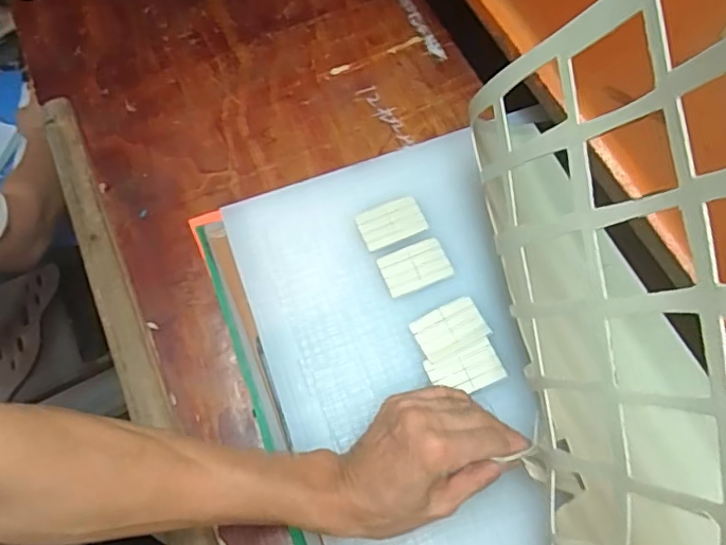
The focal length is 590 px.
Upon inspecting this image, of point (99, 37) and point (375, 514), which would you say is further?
point (99, 37)

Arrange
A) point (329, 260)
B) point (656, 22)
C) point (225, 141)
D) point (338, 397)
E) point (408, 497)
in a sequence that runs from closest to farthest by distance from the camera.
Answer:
1. point (656, 22)
2. point (408, 497)
3. point (338, 397)
4. point (329, 260)
5. point (225, 141)

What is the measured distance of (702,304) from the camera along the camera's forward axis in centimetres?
26.0

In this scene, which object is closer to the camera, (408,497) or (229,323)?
(408,497)

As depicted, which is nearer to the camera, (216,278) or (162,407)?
(162,407)

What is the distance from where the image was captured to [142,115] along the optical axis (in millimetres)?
647

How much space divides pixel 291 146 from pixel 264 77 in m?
0.095

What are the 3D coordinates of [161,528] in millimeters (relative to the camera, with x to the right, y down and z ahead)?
(-125, 159, 372)

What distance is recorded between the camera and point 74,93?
655 millimetres

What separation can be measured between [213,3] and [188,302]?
379 mm

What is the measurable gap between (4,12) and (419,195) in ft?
2.585

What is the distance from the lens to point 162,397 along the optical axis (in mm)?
511

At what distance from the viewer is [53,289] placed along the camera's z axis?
4.285ft

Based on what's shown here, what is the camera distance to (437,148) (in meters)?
0.569

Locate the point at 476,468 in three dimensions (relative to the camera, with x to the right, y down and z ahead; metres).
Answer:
(0.077, 0.132, 0.402)

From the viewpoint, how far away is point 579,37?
31.6 centimetres

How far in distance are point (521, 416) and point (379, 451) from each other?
128mm

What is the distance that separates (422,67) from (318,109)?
12.9 centimetres

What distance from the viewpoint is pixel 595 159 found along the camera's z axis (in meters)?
0.466

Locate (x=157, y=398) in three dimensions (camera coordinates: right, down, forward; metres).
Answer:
(-0.175, 0.107, 0.508)

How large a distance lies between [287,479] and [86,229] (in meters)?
0.327

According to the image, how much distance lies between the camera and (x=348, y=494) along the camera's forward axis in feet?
1.298

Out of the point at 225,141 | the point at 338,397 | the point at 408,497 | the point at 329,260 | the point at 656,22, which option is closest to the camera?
the point at 656,22
